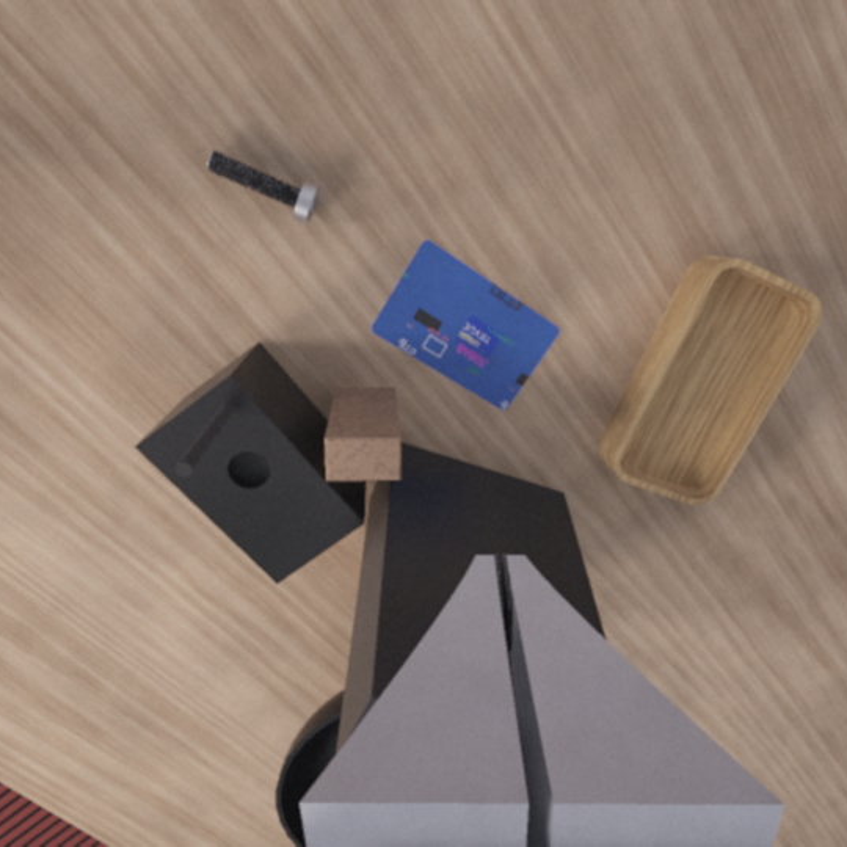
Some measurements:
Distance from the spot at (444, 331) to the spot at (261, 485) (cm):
12
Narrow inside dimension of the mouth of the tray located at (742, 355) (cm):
6
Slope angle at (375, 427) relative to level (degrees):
90
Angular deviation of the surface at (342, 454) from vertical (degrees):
90
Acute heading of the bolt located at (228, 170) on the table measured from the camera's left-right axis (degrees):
23
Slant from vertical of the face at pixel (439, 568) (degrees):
15
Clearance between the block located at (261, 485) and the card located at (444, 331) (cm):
5
